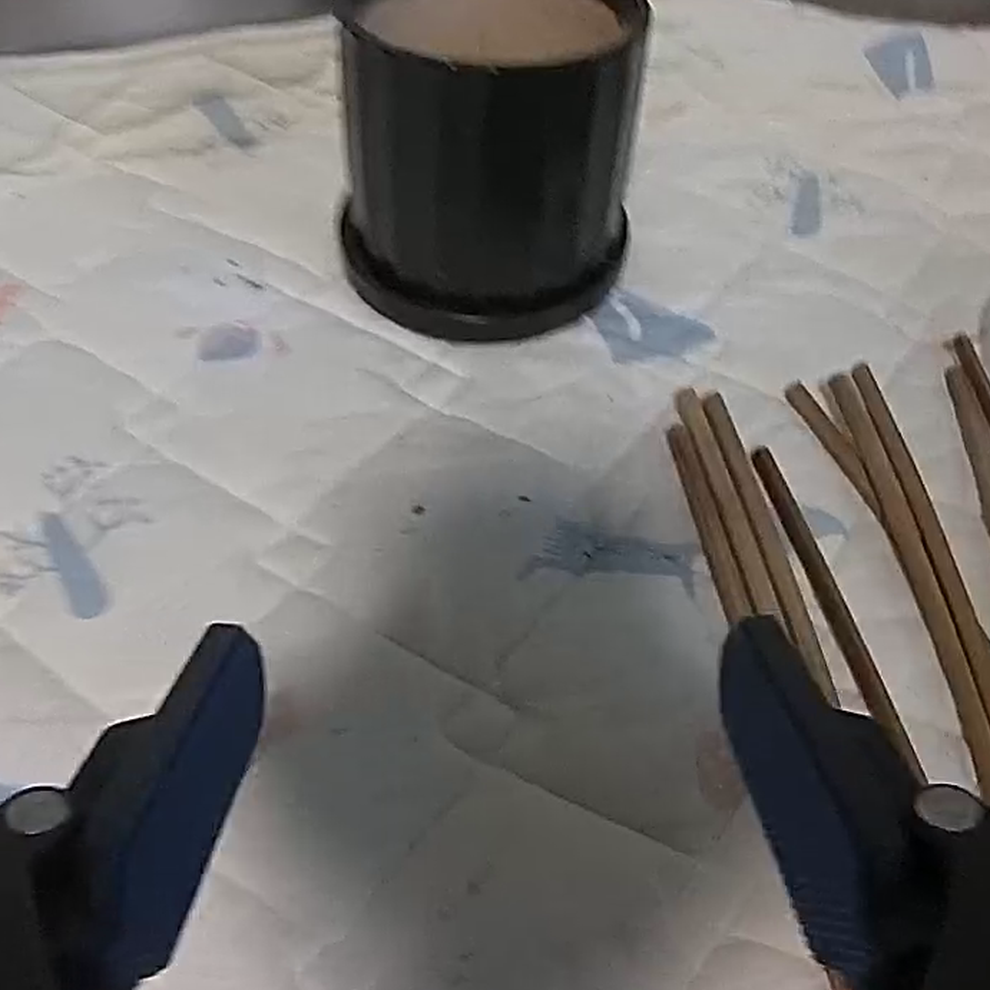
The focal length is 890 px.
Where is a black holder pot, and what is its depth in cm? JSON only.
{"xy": [490, 69], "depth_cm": 23.7}
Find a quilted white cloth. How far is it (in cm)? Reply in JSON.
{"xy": [60, 399], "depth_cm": 29.2}
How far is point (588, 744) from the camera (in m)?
0.224
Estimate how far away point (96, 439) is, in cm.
28.3
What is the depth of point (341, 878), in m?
0.198
